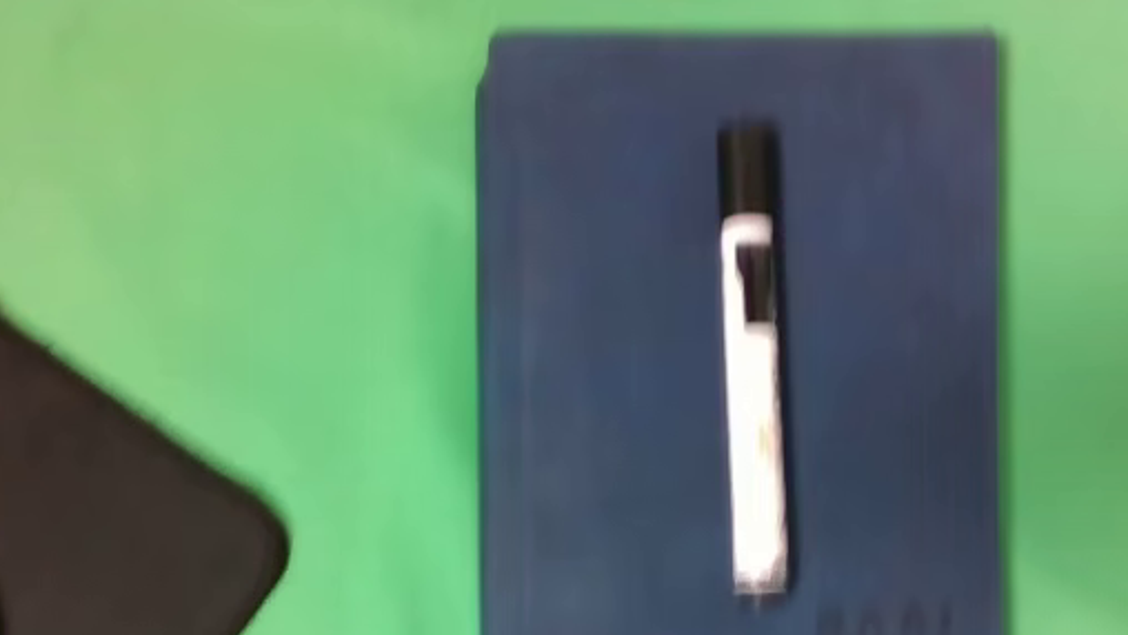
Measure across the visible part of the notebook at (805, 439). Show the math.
True size: about 15.8 cm
Edges: (481, 443), (998, 438)
Size in pixels = sqrt((998 - 481)^2 + (443 - 438)^2) = 517 px
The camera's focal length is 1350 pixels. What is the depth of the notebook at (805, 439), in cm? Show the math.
Distance from the camera = focal length * true size / size in pixels = 1350 * 15.8 / 517 = 41.3 cm
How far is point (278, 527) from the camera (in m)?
0.419
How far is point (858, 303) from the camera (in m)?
0.416
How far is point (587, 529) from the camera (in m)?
0.406
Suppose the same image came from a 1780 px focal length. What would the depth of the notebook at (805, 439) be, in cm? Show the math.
Distance from the camera = focal length * true size / size in pixels = 1780 * 15.8 / 517 = 54.4 cm
